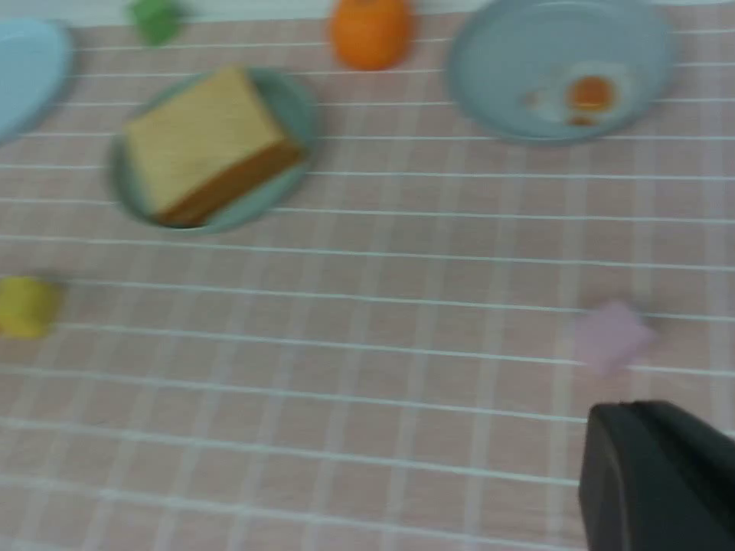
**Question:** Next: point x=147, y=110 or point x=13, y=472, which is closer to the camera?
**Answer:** Point x=13, y=472.

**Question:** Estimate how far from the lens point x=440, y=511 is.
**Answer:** 42.3cm.

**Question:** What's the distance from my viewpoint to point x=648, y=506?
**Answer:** 8.7cm.

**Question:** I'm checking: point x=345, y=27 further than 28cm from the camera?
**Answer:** Yes.

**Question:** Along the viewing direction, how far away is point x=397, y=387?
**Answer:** 47.2cm.

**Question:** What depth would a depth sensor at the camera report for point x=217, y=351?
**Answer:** 51.2cm.

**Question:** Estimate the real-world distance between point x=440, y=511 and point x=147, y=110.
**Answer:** 44.8cm.

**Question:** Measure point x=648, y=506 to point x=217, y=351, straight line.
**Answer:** 45.0cm.

